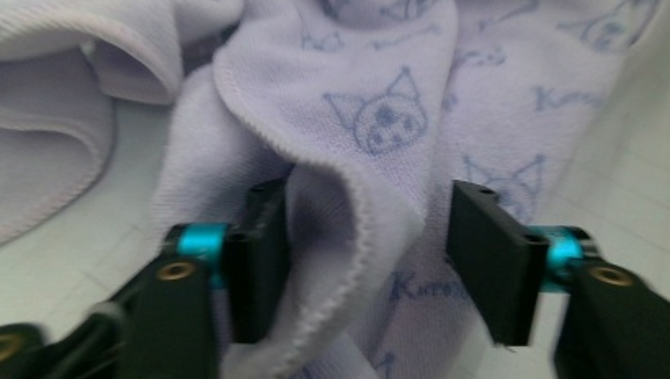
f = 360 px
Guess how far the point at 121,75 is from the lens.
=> Approximately 142 millimetres.
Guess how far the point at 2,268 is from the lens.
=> Approximately 117 millimetres.
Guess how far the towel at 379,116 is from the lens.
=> Approximately 97 millimetres.
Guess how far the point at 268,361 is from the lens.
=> Approximately 76 millimetres.
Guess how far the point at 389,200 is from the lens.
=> Approximately 81 millimetres.
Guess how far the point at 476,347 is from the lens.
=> Approximately 119 millimetres.
